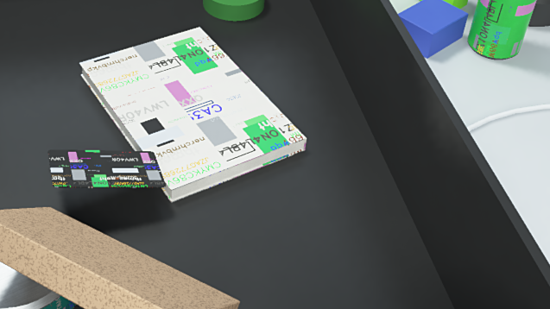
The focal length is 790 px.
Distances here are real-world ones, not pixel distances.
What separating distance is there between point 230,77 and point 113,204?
0.178 m

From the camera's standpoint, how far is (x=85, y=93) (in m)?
0.722

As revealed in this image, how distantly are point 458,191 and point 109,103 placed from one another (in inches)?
12.44

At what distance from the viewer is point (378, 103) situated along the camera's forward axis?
0.684 meters

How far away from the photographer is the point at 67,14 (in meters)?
0.815

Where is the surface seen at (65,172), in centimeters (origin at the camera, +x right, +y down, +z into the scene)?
(-16.0, 1.4, 59.5)

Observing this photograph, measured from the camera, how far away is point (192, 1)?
84.8cm

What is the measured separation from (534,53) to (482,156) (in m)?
0.345

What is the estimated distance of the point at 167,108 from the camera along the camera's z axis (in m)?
0.692

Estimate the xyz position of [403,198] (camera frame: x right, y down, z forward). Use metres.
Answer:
(0.105, 0.036, 0.650)

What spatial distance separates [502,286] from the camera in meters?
0.499

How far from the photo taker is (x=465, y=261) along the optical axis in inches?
21.55

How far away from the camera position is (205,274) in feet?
1.905
